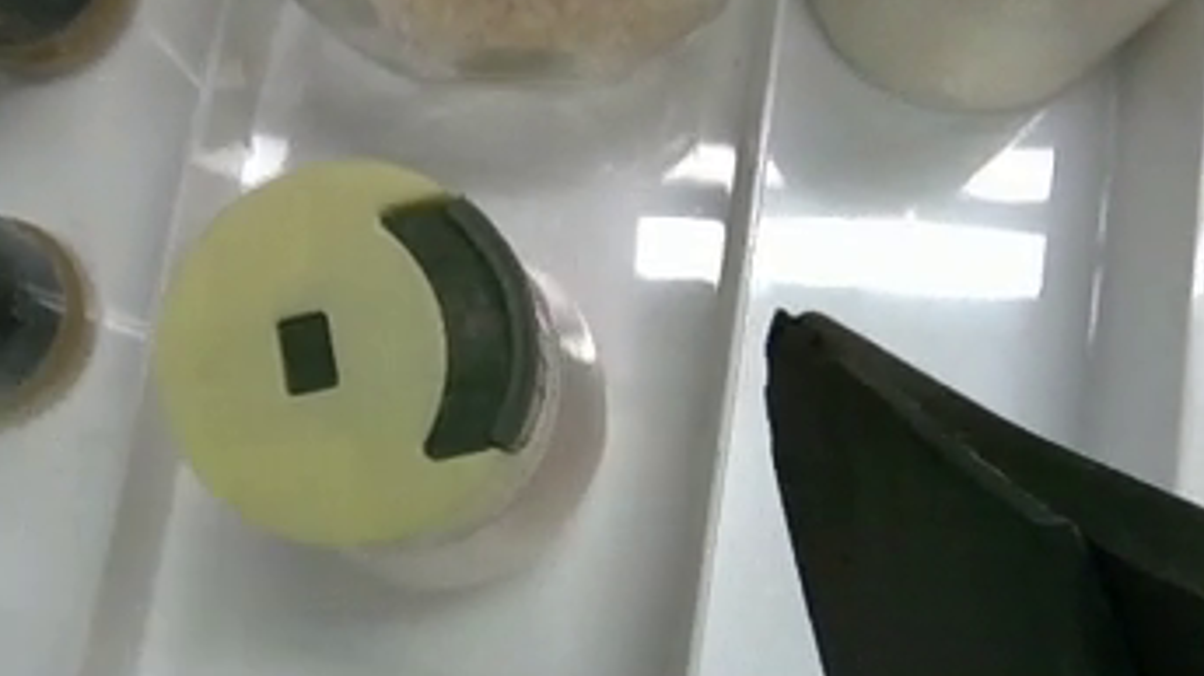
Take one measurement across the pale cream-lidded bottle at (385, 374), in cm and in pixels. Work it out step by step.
True span ≈ 4.4 cm
Endpoints: (270, 529), (496, 227)
Span in pixels = √((496 - 270)² + (529 - 227)²) = 377 px
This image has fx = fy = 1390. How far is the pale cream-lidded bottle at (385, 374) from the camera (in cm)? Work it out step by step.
Distance from the camera = focal length · true span / span in pixels = 1390 · 4.4 / 377 = 16.2 cm
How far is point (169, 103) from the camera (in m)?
0.291
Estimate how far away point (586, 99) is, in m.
0.280
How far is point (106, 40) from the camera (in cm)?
29.2
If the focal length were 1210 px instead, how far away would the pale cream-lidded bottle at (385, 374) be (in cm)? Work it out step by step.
Distance from the camera = focal length · true span / span in pixels = 1210 · 4.4 / 377 = 14.1 cm
